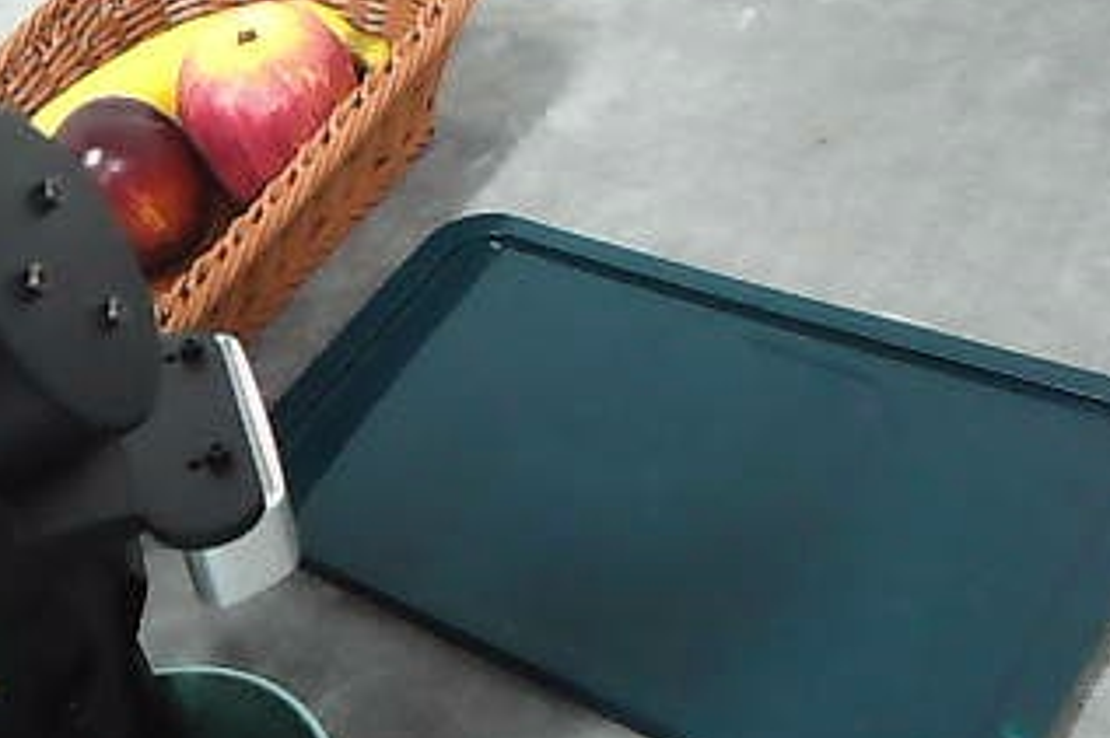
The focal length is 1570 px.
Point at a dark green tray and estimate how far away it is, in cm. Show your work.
Location: (719, 508)
Edges: (363, 312), (1108, 660)
Span in the image = sqrt((1108 - 363)**2 + (660 - 312)**2) = 822 px
Real span ~ 27.0 cm
Depth = focal length * real span / span in the image = 1570 * 27.0 / 822 = 51.6 cm
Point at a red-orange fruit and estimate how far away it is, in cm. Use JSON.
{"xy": [264, 82], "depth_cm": 57.9}
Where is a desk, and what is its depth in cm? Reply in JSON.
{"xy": [856, 33], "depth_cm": 62.5}
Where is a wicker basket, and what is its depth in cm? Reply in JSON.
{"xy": [351, 141], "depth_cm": 56.4}
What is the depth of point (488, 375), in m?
0.543
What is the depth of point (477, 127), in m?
0.650
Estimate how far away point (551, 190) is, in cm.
60.9
